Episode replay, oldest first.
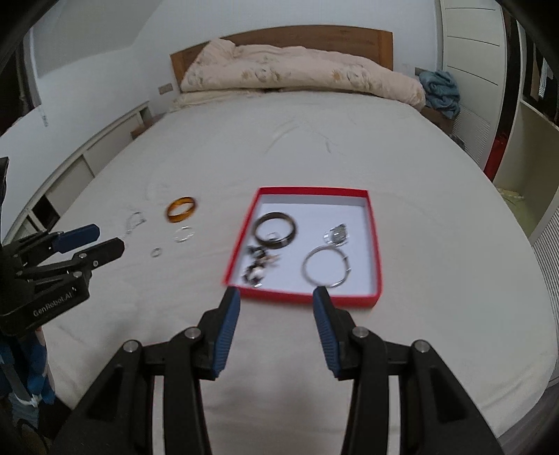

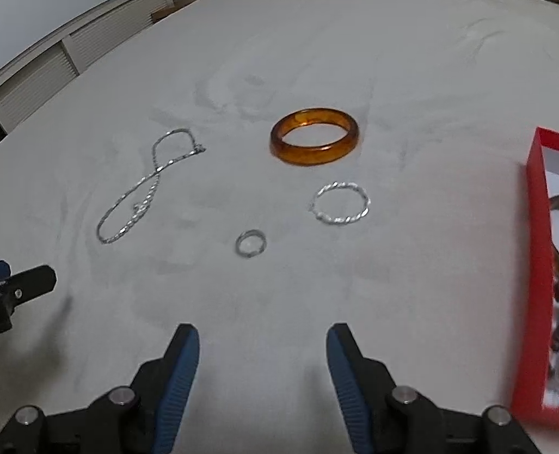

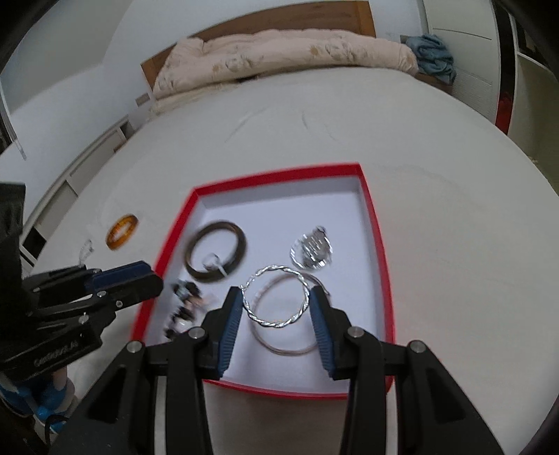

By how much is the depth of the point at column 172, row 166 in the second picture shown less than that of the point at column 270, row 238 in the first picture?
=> 6.1 centimetres
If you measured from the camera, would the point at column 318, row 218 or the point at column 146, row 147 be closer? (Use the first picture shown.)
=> The point at column 318, row 218
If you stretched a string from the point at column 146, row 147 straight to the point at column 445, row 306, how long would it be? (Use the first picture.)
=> 118.3 centimetres
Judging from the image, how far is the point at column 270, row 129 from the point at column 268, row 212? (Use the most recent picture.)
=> 25.6 centimetres
